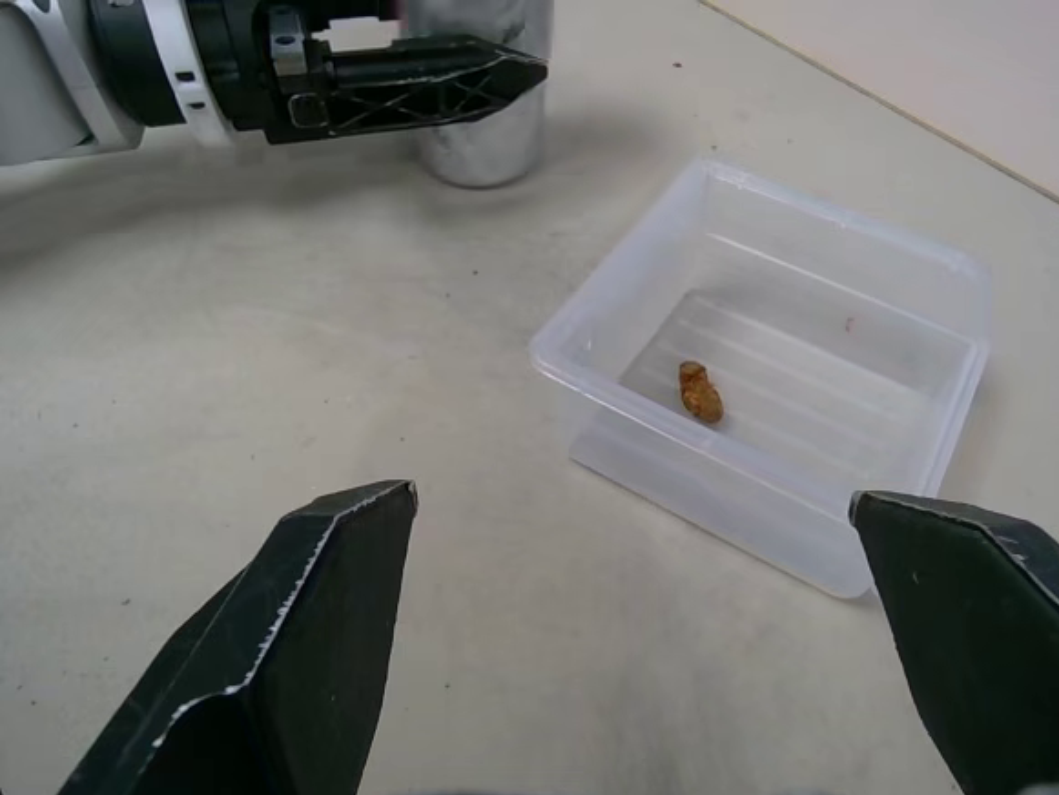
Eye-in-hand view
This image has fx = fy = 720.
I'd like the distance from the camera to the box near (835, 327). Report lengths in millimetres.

257 mm

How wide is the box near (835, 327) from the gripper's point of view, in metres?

0.119 m

